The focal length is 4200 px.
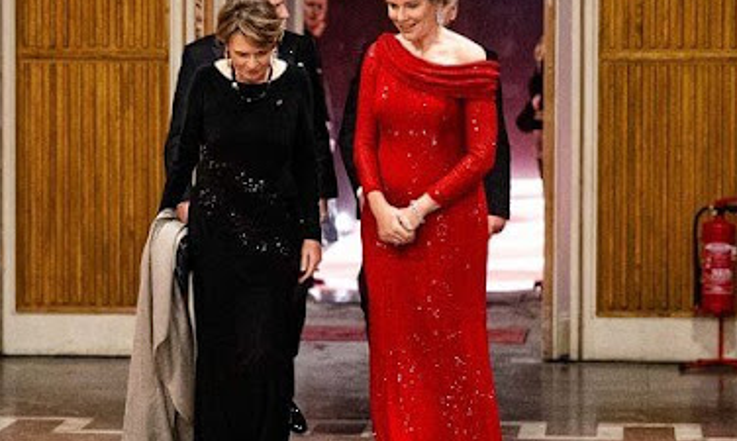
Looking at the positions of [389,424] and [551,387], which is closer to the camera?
[389,424]

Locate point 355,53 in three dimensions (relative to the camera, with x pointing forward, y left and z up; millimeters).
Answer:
(29596, 90, 1174)

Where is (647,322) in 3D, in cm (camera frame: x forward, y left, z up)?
(1649, -109, -40)

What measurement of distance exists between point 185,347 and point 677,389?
4.83 metres

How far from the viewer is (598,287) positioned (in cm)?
1648

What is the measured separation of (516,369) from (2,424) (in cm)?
314

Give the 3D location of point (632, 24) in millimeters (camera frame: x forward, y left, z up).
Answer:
(16268, -1020, 758)

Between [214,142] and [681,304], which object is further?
[681,304]

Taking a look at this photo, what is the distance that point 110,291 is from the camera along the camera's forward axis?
16814 millimetres

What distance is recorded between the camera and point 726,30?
53.3ft

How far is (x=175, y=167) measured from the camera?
1087 centimetres

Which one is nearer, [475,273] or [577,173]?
[475,273]

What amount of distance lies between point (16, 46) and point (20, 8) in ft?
0.49

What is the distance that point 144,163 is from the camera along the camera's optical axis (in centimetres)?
1663

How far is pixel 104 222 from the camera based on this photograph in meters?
16.7

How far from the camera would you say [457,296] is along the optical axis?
10363 millimetres

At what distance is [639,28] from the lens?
16.3 m

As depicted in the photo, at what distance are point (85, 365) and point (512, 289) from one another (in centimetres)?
607

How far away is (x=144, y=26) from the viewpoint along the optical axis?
16600 millimetres

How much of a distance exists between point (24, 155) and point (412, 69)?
265 inches

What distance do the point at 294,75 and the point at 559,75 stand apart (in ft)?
19.1
